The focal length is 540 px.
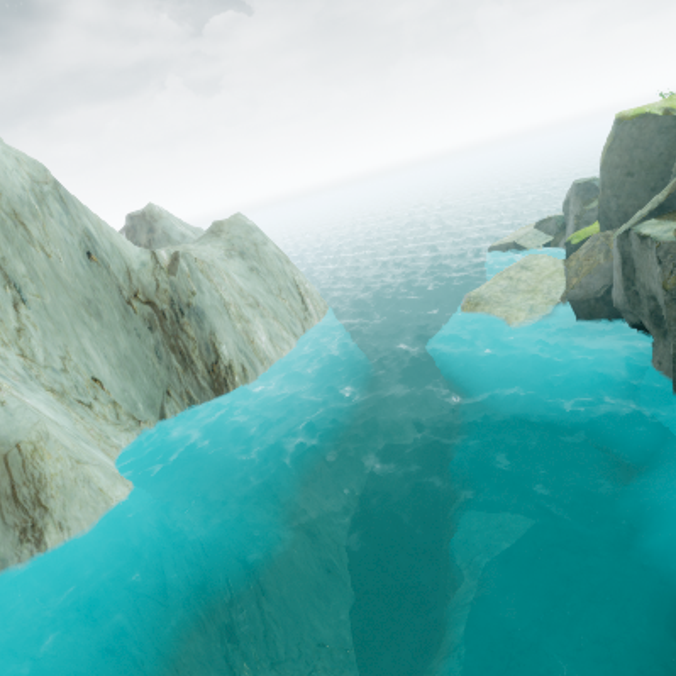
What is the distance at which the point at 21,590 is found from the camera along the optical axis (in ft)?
46.0

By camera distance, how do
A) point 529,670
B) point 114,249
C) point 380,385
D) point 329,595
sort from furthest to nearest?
point 380,385 > point 114,249 > point 329,595 > point 529,670

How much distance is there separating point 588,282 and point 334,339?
14.8 m

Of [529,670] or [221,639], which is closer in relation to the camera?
[529,670]

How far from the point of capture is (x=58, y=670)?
12.9 metres

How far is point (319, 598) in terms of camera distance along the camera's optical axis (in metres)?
19.6

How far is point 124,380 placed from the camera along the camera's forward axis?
21683 millimetres

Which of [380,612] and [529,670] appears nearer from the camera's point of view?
[529,670]

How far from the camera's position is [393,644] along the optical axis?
746 inches

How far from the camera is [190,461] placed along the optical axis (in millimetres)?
21625

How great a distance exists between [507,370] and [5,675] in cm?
1805

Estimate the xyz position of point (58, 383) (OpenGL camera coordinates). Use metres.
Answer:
(-9.90, -1.71, -19.74)

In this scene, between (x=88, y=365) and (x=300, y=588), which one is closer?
(x=300, y=588)

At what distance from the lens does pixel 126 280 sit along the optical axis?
22.5 meters

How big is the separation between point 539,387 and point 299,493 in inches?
415

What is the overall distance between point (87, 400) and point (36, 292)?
4293mm

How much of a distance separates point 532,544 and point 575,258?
38.5ft

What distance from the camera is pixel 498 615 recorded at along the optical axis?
13.1m

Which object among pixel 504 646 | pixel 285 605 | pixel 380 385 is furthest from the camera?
pixel 380 385

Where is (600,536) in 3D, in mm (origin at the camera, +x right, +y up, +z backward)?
(7474, -5651, -14696)

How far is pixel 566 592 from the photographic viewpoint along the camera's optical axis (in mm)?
13231

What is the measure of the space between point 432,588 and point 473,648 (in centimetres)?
889

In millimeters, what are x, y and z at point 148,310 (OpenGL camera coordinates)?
(-7669, 1017, -22621)
